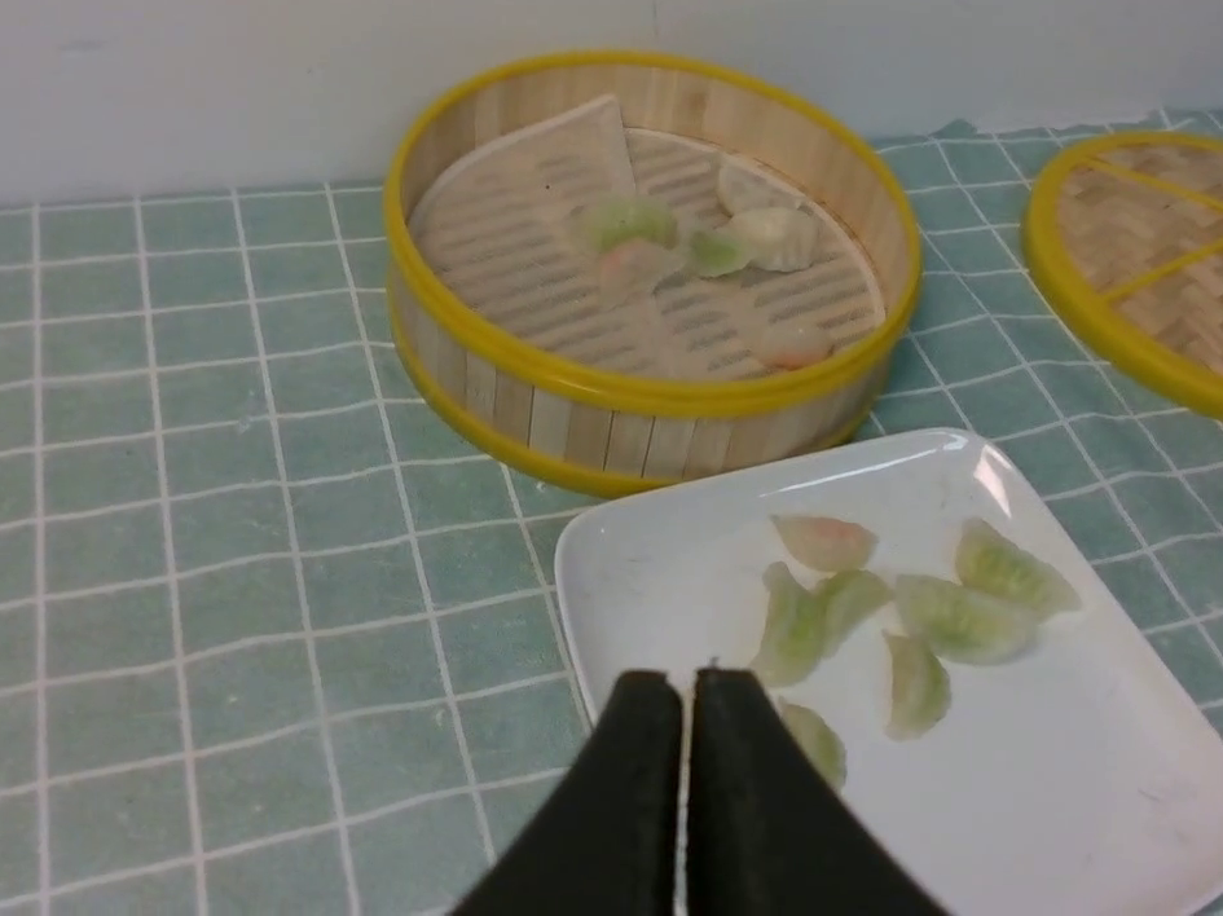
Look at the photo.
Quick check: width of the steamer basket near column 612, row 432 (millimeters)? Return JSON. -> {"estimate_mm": 253}
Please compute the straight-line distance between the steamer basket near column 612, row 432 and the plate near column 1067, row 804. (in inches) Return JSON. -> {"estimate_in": 9.3}
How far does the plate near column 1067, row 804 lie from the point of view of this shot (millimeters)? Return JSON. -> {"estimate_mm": 460}
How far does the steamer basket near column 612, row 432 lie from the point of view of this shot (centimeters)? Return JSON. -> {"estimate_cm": 50.0}
